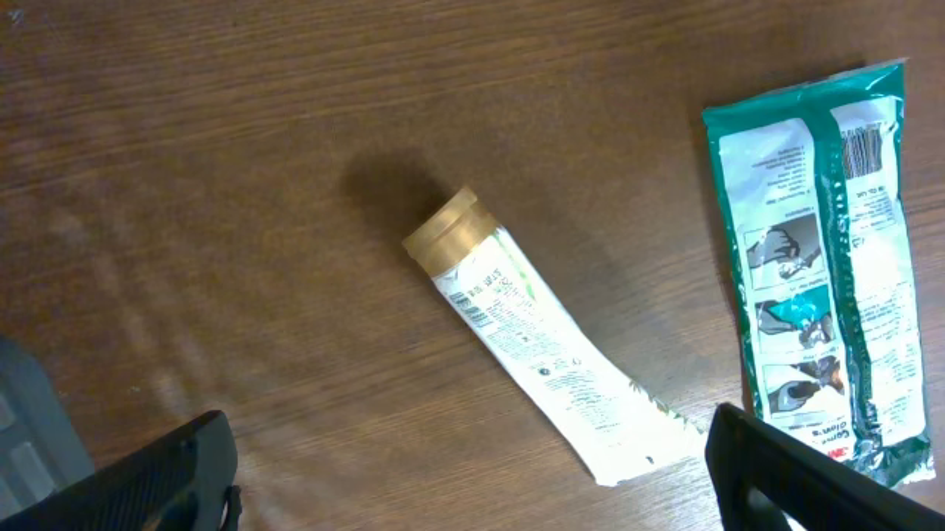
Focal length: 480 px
If this image were rotated a full 360 degrees, on which side of the gold cap seen at (461,226) would the small crinkly green packet seen at (805,140) be, left or right?
A. right
B. left
A
Would the barcode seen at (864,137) mostly fit inside a crop of the image's right half?
A. no
B. yes
B
Copying the photo's arrangement of the gold cap seen at (461,226) and the small crinkly green packet seen at (805,140) onto a shelf, which side would the small crinkly green packet seen at (805,140) occupy, left or right?
A. left
B. right
B
If the screen darkens row by row starting at the bottom, which of the barcode or the gold cap seen at (461,226) goes dark first?
A. the gold cap
B. the barcode
A
